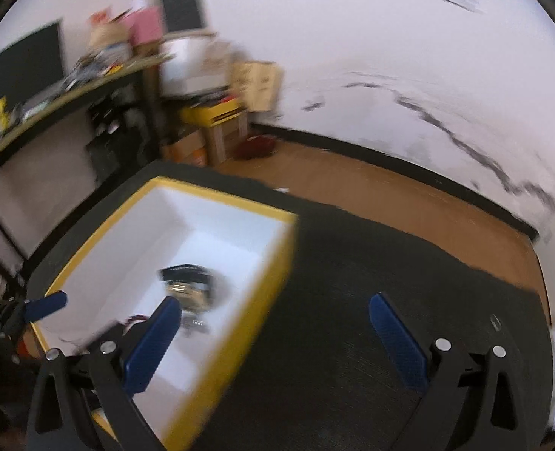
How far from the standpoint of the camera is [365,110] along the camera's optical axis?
1251 mm

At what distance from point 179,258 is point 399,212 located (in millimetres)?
1134

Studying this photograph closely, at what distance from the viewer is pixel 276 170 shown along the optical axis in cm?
137.0

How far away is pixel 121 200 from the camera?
0.476 metres

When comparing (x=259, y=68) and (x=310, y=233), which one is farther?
(x=259, y=68)

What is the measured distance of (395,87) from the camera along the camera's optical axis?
1055mm

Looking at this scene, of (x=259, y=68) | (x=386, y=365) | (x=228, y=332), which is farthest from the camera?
(x=259, y=68)

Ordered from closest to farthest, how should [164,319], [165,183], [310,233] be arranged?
[164,319] < [165,183] < [310,233]

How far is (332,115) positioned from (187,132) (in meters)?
0.915

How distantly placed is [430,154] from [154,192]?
1504 millimetres

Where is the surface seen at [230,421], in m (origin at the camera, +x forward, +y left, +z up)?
(0.193, 0.054, -0.227)

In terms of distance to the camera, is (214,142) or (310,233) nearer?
(310,233)

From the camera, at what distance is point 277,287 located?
32.5 centimetres

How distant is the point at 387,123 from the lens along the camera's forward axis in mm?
1229

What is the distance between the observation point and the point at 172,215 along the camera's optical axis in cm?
39.5

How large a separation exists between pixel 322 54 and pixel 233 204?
135.3 cm

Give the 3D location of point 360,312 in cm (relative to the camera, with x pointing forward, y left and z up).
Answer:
(29.7, -11.8, -12.2)

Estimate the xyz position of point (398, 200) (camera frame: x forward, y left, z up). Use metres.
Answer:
(1.201, -0.698, 0.149)

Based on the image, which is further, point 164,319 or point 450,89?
point 450,89

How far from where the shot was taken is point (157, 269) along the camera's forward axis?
342 mm

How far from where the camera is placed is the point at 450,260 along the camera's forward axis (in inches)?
13.98

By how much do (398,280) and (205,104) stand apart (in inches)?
49.41

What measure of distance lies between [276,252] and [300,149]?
1430 mm
